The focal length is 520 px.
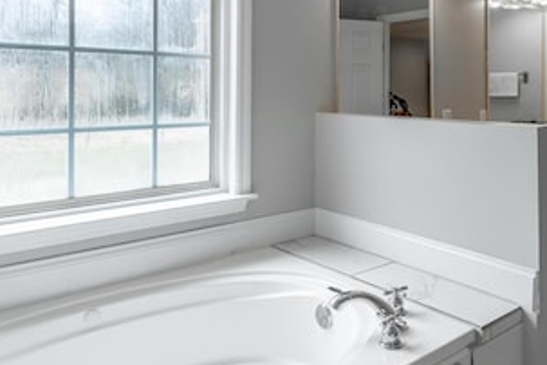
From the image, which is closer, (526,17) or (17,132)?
(17,132)

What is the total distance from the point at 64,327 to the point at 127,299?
20cm

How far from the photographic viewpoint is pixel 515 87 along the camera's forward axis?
3308 millimetres

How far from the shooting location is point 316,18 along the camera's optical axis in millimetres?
2365

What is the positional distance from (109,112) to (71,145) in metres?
0.18

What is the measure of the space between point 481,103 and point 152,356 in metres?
2.34

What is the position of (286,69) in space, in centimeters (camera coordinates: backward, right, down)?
(-232, 6, -52)

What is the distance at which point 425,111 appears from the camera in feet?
9.21

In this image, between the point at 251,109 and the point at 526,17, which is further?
the point at 526,17

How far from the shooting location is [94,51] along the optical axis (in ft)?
6.57

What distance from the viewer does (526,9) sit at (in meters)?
3.33

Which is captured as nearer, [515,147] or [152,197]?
[515,147]

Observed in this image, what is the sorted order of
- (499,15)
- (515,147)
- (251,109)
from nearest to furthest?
(515,147)
(251,109)
(499,15)

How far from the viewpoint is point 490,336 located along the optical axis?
1572mm

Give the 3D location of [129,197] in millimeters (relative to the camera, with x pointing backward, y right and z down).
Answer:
(-2154, -543, 42)

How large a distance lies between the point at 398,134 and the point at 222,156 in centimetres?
76

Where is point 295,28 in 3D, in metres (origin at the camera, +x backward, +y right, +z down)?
(-2.31, 0.10, -0.71)

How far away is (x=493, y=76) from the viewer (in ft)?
10.4

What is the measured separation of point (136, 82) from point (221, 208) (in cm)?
61

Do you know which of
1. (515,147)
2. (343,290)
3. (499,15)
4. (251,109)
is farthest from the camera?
(499,15)

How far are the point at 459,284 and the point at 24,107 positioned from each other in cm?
165

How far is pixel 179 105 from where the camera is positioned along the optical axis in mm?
2232

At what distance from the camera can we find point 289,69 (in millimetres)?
2334
